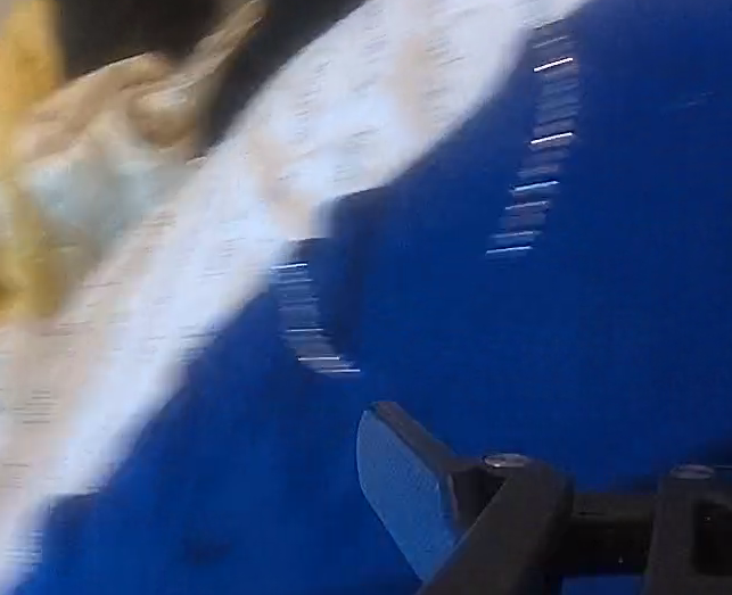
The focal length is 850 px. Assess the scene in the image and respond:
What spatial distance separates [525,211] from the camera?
29.2 cm

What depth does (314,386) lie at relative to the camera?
337mm

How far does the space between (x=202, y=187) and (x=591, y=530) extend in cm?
59.9

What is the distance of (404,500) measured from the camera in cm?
11.5

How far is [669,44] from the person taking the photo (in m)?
0.27

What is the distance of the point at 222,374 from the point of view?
0.40 metres

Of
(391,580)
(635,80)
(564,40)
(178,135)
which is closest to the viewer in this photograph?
(391,580)

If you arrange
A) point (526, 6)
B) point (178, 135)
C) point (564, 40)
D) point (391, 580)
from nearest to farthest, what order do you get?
1. point (391, 580)
2. point (564, 40)
3. point (526, 6)
4. point (178, 135)

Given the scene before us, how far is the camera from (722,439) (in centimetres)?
17.7

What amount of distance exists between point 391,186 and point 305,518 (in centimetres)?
16.2

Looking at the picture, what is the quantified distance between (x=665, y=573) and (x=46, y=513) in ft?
1.49

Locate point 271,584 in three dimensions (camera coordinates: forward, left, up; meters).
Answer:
(0.277, 0.029, -0.098)

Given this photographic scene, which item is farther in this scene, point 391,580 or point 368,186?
point 368,186

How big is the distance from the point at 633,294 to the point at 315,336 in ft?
0.53

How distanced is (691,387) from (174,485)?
0.829 ft

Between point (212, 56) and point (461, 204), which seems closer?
point (461, 204)

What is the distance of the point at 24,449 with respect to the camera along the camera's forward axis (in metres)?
0.57

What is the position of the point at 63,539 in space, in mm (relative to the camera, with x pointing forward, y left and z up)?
(430, 159, -135)

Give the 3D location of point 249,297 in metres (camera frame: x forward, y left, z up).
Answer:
(0.435, 0.060, 0.000)

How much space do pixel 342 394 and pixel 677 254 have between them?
142 mm

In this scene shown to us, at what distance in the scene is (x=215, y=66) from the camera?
0.75 m

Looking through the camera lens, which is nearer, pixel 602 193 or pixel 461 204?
pixel 602 193

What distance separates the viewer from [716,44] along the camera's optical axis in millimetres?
249
